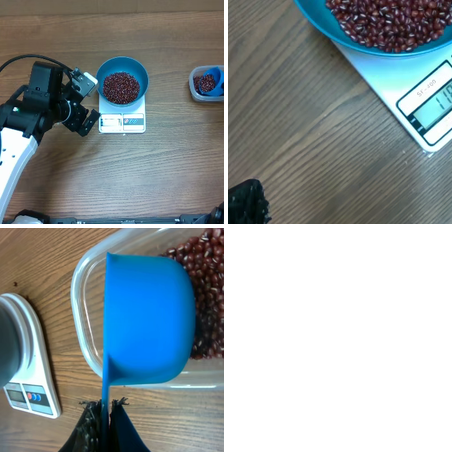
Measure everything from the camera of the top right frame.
distance from pixel (352, 69) to pixel (347, 166)? I need it in millimeters.

Roughly 98 mm.

distance from pixel (334, 20) to pixel (363, 212)? I need it in millimeters.

Roughly 184 mm.

distance from pixel (241, 189) to pixel (259, 57)? I need it in millimeters.

Roughly 251 mm.

Work out how far pixel (241, 189) is from the camera's viewpoint. I need it in millimeters.

94 mm from the camera.

what is distance of pixel (334, 20) to the camera
I need it in millimeters.

The depth is 265 mm.

what depth is pixel (352, 69) at
I need it in millimeters.

About 307 mm from the camera.

Report the depth value at pixel (259, 57). I need it in millimeters.

The camera is 327 mm from pixel (259, 57).

Please tell me the depth of pixel (347, 166) as seen from the camera. I need it in millimeters.

Depth: 298 mm.

